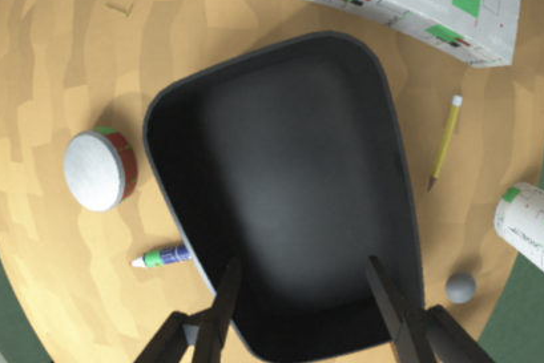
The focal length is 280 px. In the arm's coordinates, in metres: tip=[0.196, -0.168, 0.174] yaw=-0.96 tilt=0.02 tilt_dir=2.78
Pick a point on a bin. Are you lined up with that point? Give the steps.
Bin: pixel (291, 192)
Going straight down, the gripper lands at: (300, 204)
Gap right in the picture ≈ -0.009 m
Gap up in the picture ≈ 0.012 m
Picture right, in the arm's axes = (cos(yaw), sin(yaw)) = (cos(-0.96), sin(-0.96)) = (0.574, -0.819)
Picture up, in the arm's axes = (-sin(yaw), cos(yaw)) = (0.819, 0.574)
Move = gap right * picture right + gap up * picture up = -0.009 * (0.574, -0.819) + 0.012 * (0.819, 0.574) = (0.005, 0.014) m
Target = tip + move = (0.196, -0.168) + (0.005, 0.014) = (0.201, -0.154) m
Distance to move = sqrt(0.005^2 + 0.014^2) = 0.015 m
Lined up (within 0.02 m)? 0.015 < 0.02, so yes
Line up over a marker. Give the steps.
Marker: pixel (162, 257)
Going straight down, the gripper lands at: (300, 204)
Gap right in the picture ≈ -0.146 m
Gap up in the picture ≈ -0.059 m
Picture right, in the arm's axes = (cos(yaw), sin(yaw)) = (cos(-0.96), sin(-0.96)) = (0.574, -0.819)
Picture up, in the arm's axes = (-sin(yaw), cos(yaw)) = (0.819, 0.574)
Move = gap right * picture right + gap up * picture up = -0.146 * (0.574, -0.819) + (-0.059) * (0.819, 0.574) = (-0.132, 0.086) m
Target = tip + move = (0.196, -0.168) + (-0.132, 0.086) = (0.064, -0.082) m
Distance to move = sqrt((-0.132)^2 + 0.086^2) = 0.158 m
Already lined up (within 0.02 m)? 0.158 >= 0.02, so no
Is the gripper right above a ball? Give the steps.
Ball: pixel (460, 286)
Going straight down, the gripper lands at: (300, 204)
Gap right in the picture ≈ 0.184 m
Gap up in the picture ≈ -0.095 m
Picture right, in the arm's axes = (cos(yaw), sin(yaw)) = (cos(-0.96), sin(-0.96)) = (0.574, -0.819)
Picture up, in the arm's axes = (-sin(yaw), cos(yaw)) = (0.819, 0.574)
Move = gap right * picture right + gap up * picture up = 0.184 * (0.574, -0.819) + (-0.095) * (0.819, 0.574) = (0.028, -0.205) m
Target = tip + move = (0.196, -0.168) + (0.028, -0.205) = (0.224, -0.373) m
Distance to move = sqrt(0.028^2 + (-0.205)^2) = 0.207 m
Lined up (within 0.02 m)? 0.207 >= 0.02, so no
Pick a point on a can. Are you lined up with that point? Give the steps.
Can: pixel (100, 168)
Going straight down, the gripper lands at: (300, 204)
Gap right in the picture ≈ -0.191 m
Gap up in the picture ≈ 0.043 m
Picture right, in the arm's axes = (cos(yaw), sin(yaw)) = (cos(-0.96), sin(-0.96)) = (0.574, -0.819)
Picture up, in the arm's axes = (-sin(yaw), cos(yaw)) = (0.819, 0.574)
Move = gap right * picture right + gap up * picture up = -0.191 * (0.574, -0.819) + 0.043 * (0.819, 0.574) = (-0.074, 0.181) m
Target = tip + move = (0.196, -0.168) + (-0.074, 0.181) = (0.122, 0.013) m
Distance to move = sqrt((-0.074)^2 + 0.181^2) = 0.196 m
Lined up (within 0.02 m)? 0.196 >= 0.02, so no
